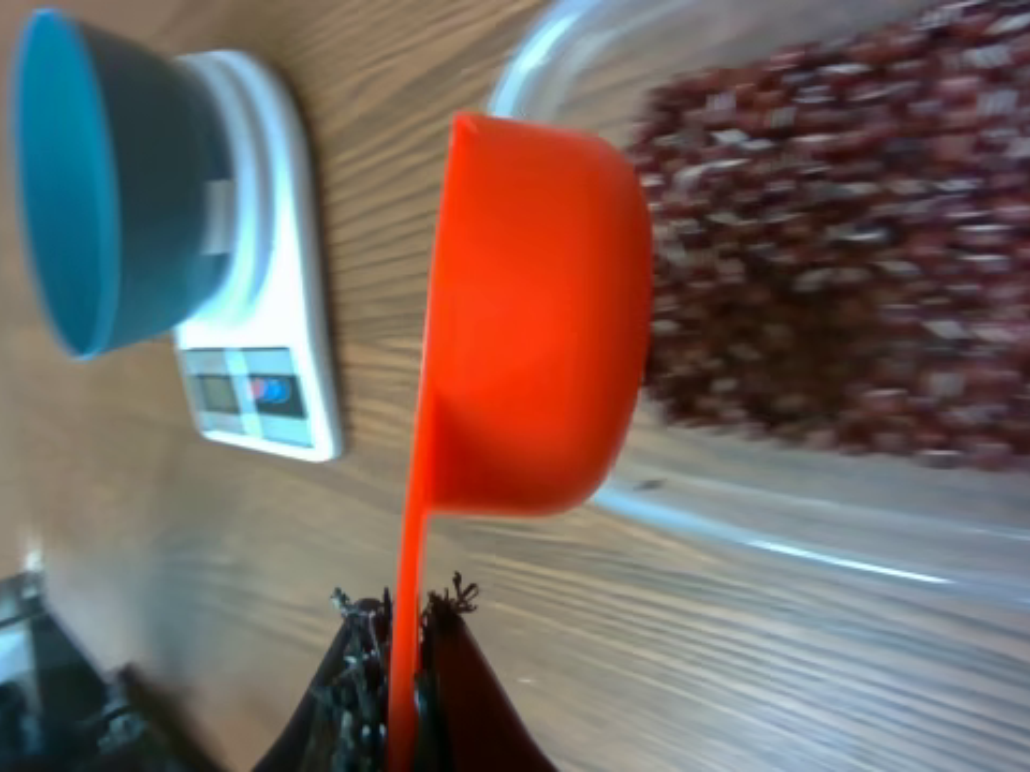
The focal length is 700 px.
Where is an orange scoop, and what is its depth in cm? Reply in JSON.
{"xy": [539, 297], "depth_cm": 9.8}
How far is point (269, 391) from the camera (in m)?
0.38
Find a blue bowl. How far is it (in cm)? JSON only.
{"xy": [119, 157], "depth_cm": 28.1}
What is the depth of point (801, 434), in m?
0.15
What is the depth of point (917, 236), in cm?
14.4
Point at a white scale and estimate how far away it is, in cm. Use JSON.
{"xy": [252, 342], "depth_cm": 38.0}
